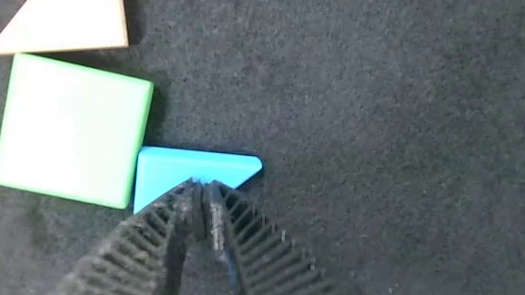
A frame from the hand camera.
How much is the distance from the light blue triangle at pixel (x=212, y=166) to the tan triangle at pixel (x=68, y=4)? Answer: 5.9 cm
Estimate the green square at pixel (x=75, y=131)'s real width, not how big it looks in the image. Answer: 3.7 cm
